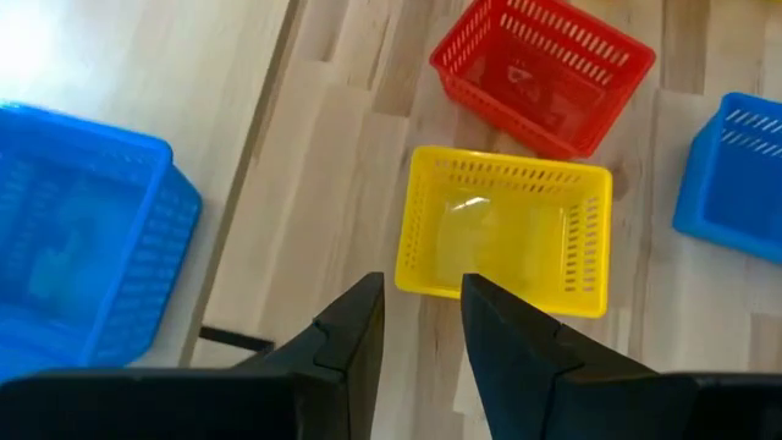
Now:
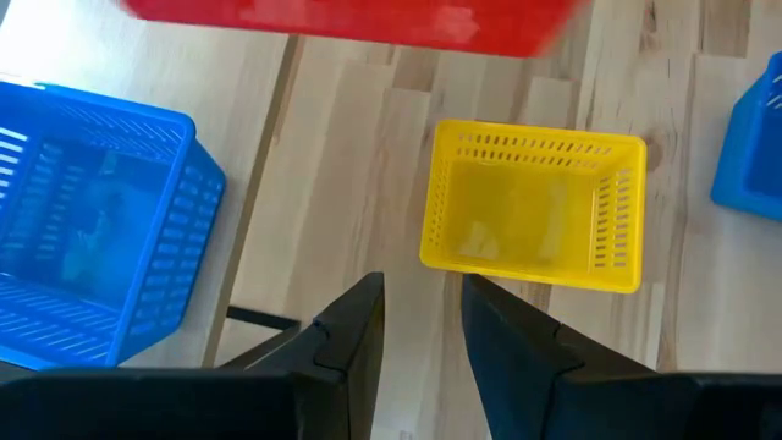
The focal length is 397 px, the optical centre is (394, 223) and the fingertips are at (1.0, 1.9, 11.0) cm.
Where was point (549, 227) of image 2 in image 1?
[521, 252]
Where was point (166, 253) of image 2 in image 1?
[139, 274]
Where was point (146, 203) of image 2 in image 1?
[119, 223]
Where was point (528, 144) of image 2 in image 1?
[502, 171]
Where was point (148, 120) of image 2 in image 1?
[125, 144]
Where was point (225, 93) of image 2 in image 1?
[205, 117]
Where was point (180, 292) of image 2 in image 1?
[151, 314]
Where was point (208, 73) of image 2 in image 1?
[188, 96]
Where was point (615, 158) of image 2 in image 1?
[583, 186]
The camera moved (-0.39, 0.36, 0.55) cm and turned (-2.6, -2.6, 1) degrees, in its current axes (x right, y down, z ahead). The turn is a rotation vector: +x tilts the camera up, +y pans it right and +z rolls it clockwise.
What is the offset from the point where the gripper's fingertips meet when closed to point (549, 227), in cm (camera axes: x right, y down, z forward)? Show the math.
In image 1: (521, 252)
Lens distortion: small
Corrected for the turn = (521, 252) rotated by (2.6, 2.6, -1) degrees = (541, 232)
Shift in x = 541 - 549 = -8 px, too small to triangulate
Depth by eye ≈ 34.0 cm
Right of the camera = (x - centre x) × depth / focal length = (549 - 394) × 34.0 / 397 = 13.3 cm
Down from the camera = (y - centre y) × depth / focal length = (227 - 223) × 34.0 / 397 = 0.3 cm
Offset = (right, down, depth) - fingertips = (13.3, 0.3, 34.0) - (1.0, 1.9, 11.0) = (12.3, -1.6, 23.0) cm
Between the fingers? no
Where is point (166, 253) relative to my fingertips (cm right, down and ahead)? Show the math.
In image 1: (139, 274)
Lens distortion: small
Corrected for the turn = (139, 274) rotated by (2.6, 2.6, -1) degrees = (166, 259)
Shift in y = 259 - 253 = 6 px, too small to triangulate
Depth by eye ≈ 17.4 cm
Right of the camera = (x - centre x) × depth / focal length = (166 - 394) × 17.4 / 397 = -10.0 cm
Down from the camera = (y - centre y) × depth / focal length = (253 - 223) × 17.4 / 397 = 1.3 cm
Offset = (right, down, depth) - fingertips = (-10.0, 1.3, 17.4) - (1.0, 1.9, 11.0) = (-11.0, -0.6, 6.4) cm
Between the fingers? no
